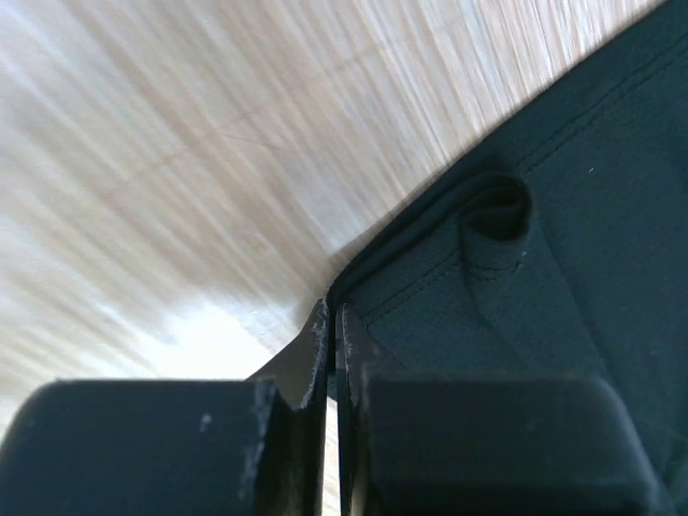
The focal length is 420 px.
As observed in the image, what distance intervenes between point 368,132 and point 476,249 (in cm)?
6.3

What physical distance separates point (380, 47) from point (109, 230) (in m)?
0.10

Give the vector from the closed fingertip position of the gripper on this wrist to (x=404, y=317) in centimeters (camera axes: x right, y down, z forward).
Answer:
(2.7, 0.4, 1.8)

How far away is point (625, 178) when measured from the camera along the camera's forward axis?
170 mm

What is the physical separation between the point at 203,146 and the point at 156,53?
0.03 metres

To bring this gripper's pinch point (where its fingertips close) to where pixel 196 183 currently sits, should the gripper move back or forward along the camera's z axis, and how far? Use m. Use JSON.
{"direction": "back", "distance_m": 0.026}

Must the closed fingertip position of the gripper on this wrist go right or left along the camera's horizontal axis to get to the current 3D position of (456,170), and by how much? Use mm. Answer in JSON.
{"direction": "right", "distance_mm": 43}

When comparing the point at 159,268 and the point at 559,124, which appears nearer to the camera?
the point at 159,268

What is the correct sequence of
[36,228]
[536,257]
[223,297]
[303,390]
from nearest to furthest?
[303,390]
[36,228]
[223,297]
[536,257]

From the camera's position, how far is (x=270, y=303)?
0.15 m

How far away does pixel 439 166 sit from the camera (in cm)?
14.6

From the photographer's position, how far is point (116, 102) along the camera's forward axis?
108mm

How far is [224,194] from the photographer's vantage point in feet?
0.42

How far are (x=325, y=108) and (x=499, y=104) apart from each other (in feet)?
0.20

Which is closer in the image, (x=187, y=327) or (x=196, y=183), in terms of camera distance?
(x=196, y=183)

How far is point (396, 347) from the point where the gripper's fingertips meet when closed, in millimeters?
39

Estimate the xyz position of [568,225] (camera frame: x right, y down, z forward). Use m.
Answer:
(0.092, -0.014, 0.172)

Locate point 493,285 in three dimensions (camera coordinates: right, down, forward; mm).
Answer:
(61, 10, 172)

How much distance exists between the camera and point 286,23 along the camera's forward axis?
111 mm

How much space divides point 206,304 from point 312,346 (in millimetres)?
56

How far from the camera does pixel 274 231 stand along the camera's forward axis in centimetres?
13.8

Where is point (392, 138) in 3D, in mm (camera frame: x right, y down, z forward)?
(15, -39, 136)

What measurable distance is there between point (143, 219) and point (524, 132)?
131 mm

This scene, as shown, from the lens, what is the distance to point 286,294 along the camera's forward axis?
15.0 centimetres

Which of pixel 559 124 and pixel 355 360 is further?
pixel 559 124

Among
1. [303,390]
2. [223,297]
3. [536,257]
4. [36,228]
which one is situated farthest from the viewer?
[536,257]

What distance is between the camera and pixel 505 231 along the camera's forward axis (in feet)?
0.53
